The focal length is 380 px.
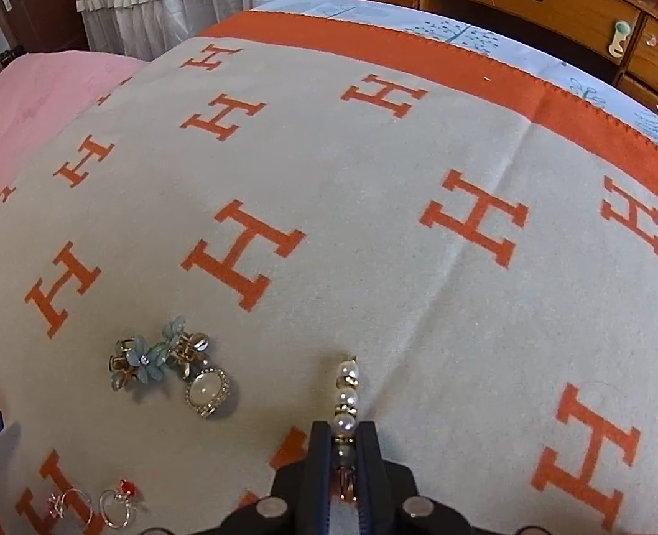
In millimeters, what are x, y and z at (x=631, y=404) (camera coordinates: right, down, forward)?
(128, 51, 115)

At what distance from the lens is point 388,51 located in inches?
10.75

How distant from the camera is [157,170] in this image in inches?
8.26

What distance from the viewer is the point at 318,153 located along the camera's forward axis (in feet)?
0.660

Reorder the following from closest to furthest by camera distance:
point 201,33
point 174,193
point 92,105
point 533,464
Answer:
1. point 533,464
2. point 174,193
3. point 92,105
4. point 201,33

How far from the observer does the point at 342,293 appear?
15.2 centimetres

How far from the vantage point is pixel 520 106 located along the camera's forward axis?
0.743 ft

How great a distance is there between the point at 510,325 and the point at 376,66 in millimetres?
214

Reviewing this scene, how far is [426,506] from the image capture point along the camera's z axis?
71 mm

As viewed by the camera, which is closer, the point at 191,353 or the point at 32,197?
the point at 191,353

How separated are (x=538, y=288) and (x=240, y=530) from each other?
5.78 inches

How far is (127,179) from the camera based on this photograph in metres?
0.210

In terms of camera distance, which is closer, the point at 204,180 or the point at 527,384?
the point at 527,384

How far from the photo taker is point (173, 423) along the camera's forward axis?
0.419 ft

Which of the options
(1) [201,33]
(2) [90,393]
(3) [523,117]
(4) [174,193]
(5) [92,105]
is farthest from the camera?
(1) [201,33]

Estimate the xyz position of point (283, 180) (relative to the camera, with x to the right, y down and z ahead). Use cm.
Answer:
(-2.3, -4.5, 19.2)

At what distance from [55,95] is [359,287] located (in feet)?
2.947

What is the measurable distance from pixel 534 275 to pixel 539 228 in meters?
0.030

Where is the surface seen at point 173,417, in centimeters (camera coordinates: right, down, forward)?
(-6.0, 5.5, 12.9)

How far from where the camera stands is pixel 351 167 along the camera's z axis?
0.635ft

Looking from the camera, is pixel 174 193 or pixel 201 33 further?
pixel 201 33

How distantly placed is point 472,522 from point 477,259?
4.22 inches

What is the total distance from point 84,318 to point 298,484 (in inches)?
5.47
